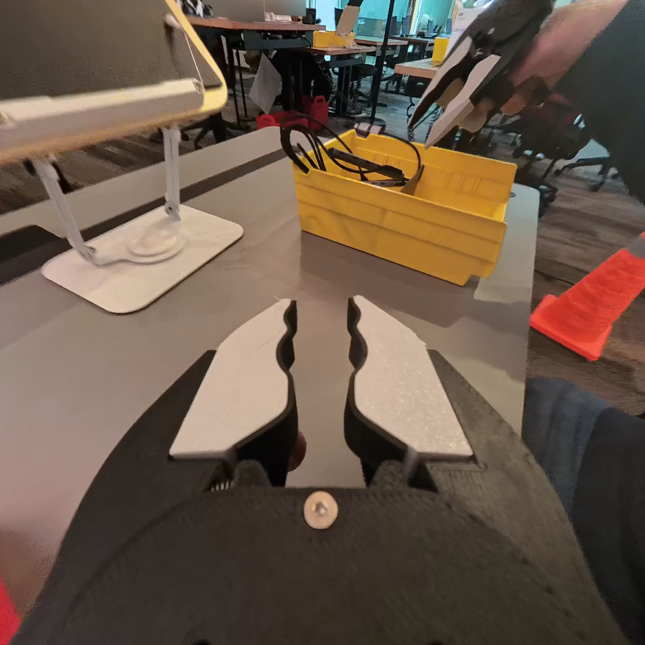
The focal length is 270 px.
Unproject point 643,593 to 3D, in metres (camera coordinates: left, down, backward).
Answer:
(-0.210, 0.177, -0.177)

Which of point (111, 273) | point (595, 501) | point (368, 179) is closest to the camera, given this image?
point (595, 501)

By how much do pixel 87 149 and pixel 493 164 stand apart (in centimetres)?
338.8

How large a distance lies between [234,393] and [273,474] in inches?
6.56

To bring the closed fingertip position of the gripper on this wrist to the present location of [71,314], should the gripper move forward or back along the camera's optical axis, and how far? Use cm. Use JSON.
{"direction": "forward", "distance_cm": 16.1}

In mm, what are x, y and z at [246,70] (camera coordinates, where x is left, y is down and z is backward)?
(1366, -4540, -4879)

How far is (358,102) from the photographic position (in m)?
4.009

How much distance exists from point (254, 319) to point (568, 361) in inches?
60.89

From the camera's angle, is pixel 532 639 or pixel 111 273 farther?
pixel 111 273

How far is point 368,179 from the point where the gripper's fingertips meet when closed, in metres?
0.473

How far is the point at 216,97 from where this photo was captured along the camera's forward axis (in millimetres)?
341

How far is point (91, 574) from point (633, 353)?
74.26 inches

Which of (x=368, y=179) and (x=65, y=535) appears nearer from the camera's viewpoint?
(x=65, y=535)

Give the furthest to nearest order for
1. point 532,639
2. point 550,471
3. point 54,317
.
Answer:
1. point 54,317
2. point 550,471
3. point 532,639

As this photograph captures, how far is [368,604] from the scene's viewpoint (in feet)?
0.128

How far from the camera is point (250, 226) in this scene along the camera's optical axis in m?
0.448

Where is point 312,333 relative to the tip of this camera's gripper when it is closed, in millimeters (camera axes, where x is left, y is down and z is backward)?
(12, 22, -164)

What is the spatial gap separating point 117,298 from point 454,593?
1.274 feet

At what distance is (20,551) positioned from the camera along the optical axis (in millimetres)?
175

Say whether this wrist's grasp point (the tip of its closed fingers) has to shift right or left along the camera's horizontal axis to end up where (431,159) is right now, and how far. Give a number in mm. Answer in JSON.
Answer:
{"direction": "right", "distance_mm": 185}

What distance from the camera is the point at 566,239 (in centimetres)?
188.9

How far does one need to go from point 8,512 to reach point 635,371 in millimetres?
1849

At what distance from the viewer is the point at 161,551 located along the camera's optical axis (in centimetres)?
4.4

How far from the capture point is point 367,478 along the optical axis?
212mm

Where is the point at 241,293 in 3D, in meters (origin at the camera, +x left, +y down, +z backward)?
(0.102, -0.037, -0.343)

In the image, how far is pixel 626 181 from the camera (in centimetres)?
31.7

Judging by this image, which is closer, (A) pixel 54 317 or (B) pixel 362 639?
(B) pixel 362 639
